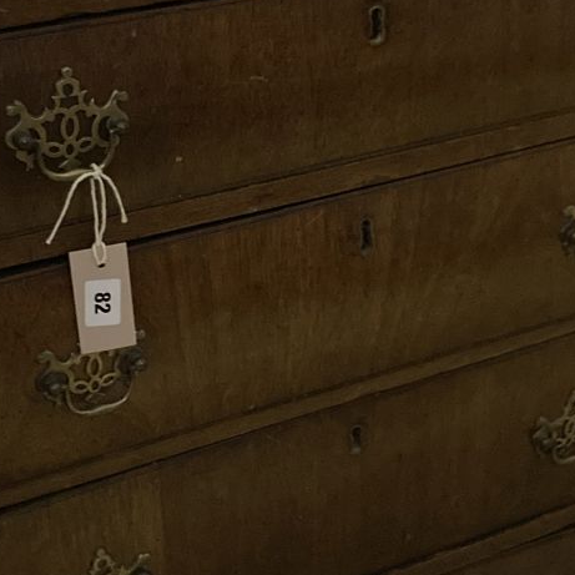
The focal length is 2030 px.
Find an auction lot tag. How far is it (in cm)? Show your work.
Position in the image: (104, 299)
Edge pixels: (106, 243), (106, 351)
Apparent span = 351 - 243 = 108 px
Actual span ≈ 8.1 cm
Distance = focal length · actual span / apparent span = 2030 · 8.1 / 108 = 152.2 cm
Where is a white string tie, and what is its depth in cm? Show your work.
Position in the image: (95, 203)
Edge pixels: (94, 261), (96, 164)
Apparent span = √((96 - 94)² + (261 - 164)²) = 97 px
Actual span ≈ 7.1 cm
Distance = focal length · actual span / apparent span = 2030 · 7.1 / 97 = 148.6 cm
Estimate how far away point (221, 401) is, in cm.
162.3
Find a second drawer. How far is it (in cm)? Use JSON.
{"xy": [276, 309], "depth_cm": 160.5}
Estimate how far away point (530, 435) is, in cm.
183.0
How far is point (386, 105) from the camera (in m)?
1.57
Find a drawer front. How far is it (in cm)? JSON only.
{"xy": [256, 85], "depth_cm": 150.4}
